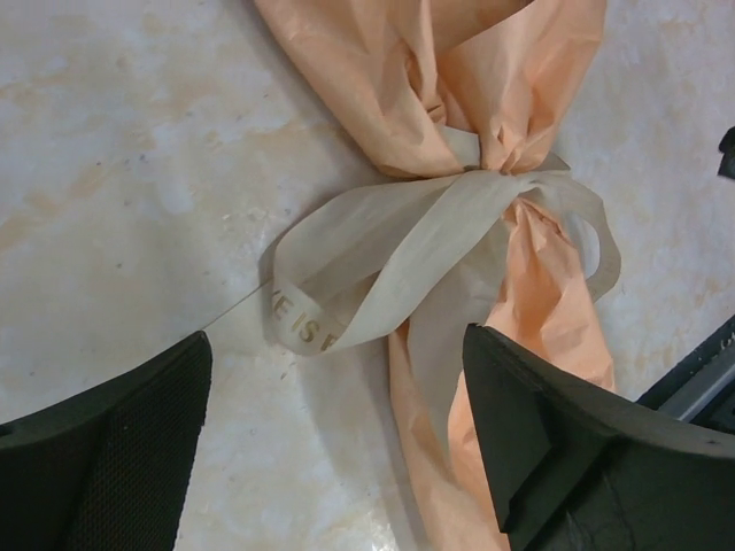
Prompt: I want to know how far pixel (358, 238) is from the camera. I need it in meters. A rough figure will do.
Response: 0.23 meters

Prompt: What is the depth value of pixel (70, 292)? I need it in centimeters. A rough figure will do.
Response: 19 centimeters

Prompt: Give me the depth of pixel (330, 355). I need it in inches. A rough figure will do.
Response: 10 inches

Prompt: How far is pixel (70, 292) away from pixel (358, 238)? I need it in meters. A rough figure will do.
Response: 0.12 meters

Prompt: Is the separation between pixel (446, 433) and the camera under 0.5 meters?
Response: Yep

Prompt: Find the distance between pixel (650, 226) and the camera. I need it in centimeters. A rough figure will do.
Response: 39 centimeters

